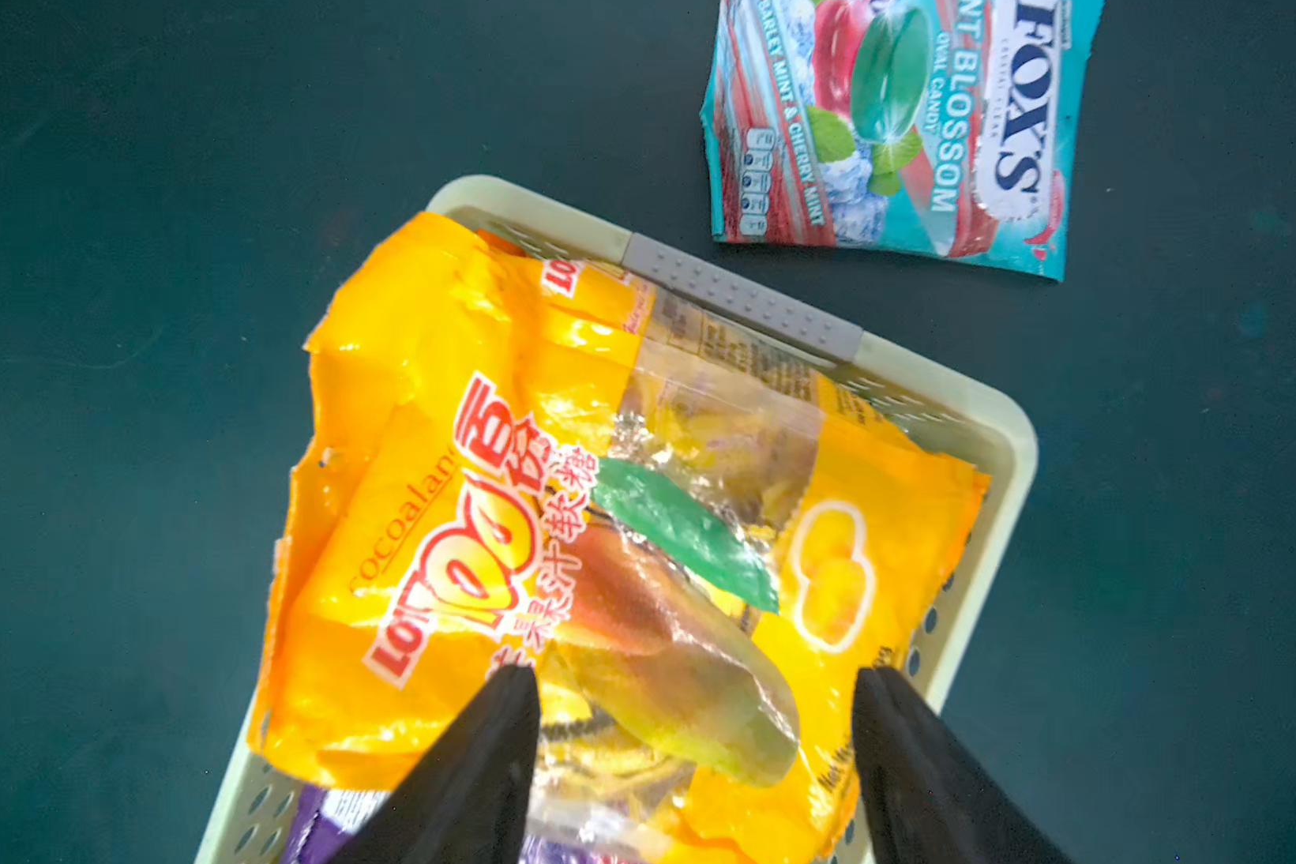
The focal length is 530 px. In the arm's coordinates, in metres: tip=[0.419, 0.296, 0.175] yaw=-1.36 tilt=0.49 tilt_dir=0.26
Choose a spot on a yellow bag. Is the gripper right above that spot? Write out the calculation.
Yellow bag: pixel (437, 460)
Going straight down, the gripper lands at: (691, 614)
Gap right in the picture: about -0.065 m
Gap up in the picture: about 0.037 m
Picture right, in the arm's axes = (cos(yaw), sin(yaw)) = (cos(-1.36), sin(-1.36)) = (0.209, -0.978)
Picture up, in the arm's axes = (-sin(yaw), cos(yaw)) = (0.978, 0.209)
Move = gap right * picture right + gap up * picture up = -0.065 * (0.209, -0.978) + 0.037 * (0.978, 0.209) = (0.023, 0.071) m
Target = tip + move = (0.419, 0.296) + (0.023, 0.071) = (0.442, 0.367) m
Length of the move = sqrt(0.023^2 + 0.071^2) = 0.075 m
Lined up (within 0.02 m)? 0.075 >= 0.02, so no
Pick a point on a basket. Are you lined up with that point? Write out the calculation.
Basket: pixel (1009, 441)
Going straight down, the gripper lands at: (691, 614)
Gap right in the picture: about 0.101 m
Gap up in the picture: about 0.041 m
Picture right, in the arm's axes = (cos(yaw), sin(yaw)) = (cos(-1.36), sin(-1.36)) = (0.209, -0.978)
Picture up, in the arm's axes = (-sin(yaw), cos(yaw)) = (0.978, 0.209)
Move = gap right * picture right + gap up * picture up = 0.101 * (0.209, -0.978) + 0.041 * (0.978, 0.209) = (0.061, -0.090) m
Target = tip + move = (0.419, 0.296) + (0.061, -0.090) = (0.480, 0.206) m
Length of the move = sqrt(0.061^2 + (-0.090)^2) = 0.109 m
Lined up (within 0.02 m)? 0.109 >= 0.02, so no
